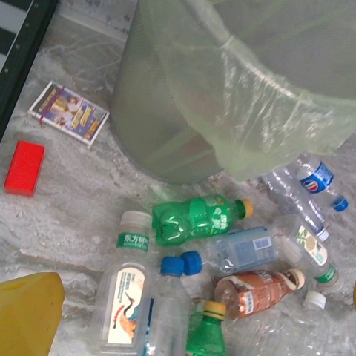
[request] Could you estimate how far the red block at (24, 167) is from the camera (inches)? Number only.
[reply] 13.4
